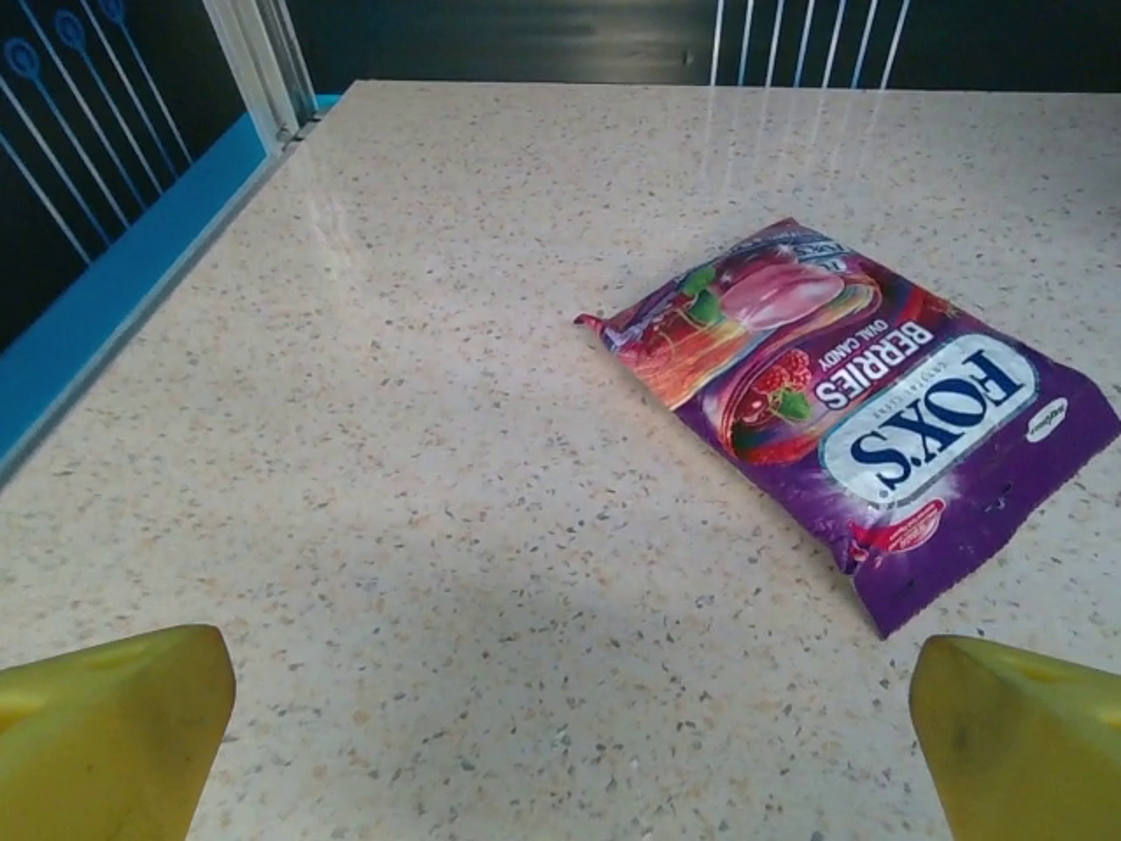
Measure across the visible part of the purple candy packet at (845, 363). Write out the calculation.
Real size ≈ 15.1 cm
Endpoints: (732, 247), (1012, 534)
Size in the image = √((1012 - 732)² + (534 - 247)²) = 401 px
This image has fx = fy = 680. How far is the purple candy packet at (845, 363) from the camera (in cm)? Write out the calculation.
Depth = focal length × real size / size in the image = 680 × 15.1 / 401 = 25.6 cm
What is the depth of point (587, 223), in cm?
36.5
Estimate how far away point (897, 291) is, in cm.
26.7
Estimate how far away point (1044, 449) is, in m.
0.238
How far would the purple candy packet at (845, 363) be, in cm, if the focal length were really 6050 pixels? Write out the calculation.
Depth = focal length × real size / size in the image = 6050 × 15.1 / 401 = 227.8 cm
